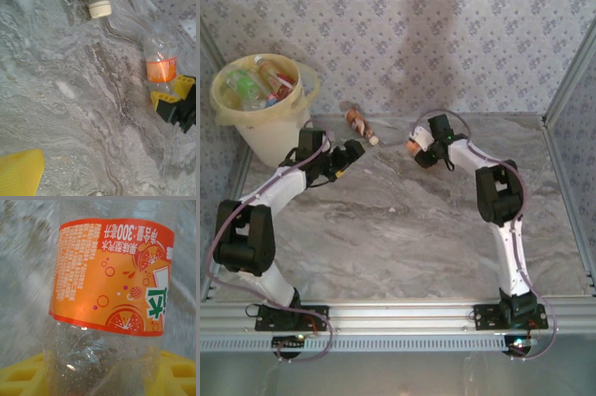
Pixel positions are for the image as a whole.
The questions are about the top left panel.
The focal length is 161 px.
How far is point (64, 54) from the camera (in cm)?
21.5
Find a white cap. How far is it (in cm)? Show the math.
Position in the image: (99, 8)
Opposite edges: (89, 11), (111, 6)
Size in pixels = √((111 - 89)² + (11 - 6)²) = 23 px
Actual size ≈ 3.2 cm
Distance = focal length × actual size / size in pixels = 161 × 3.2 / 23 = 22.4 cm
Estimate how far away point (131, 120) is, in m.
0.31
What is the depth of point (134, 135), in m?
0.32
